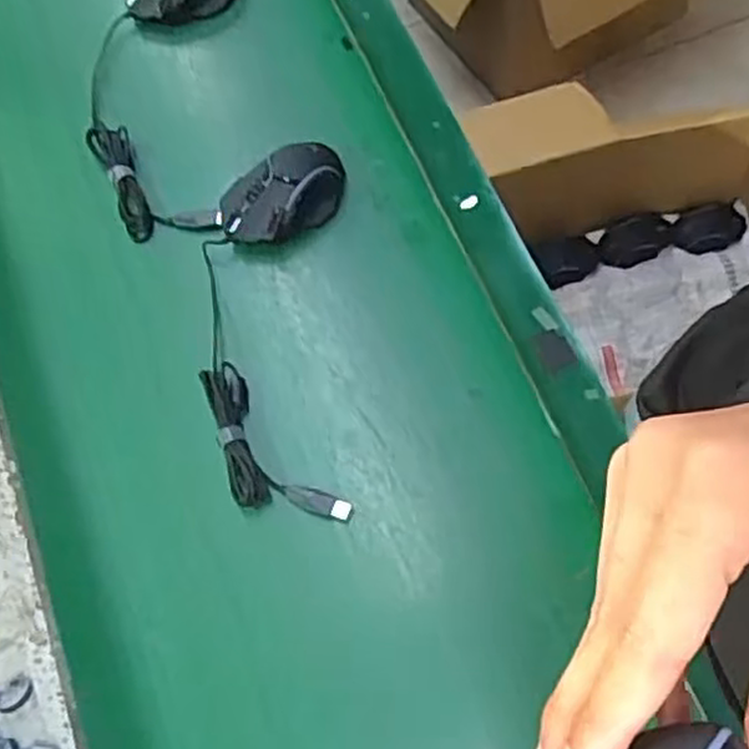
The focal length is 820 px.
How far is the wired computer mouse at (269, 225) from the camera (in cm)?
66.3
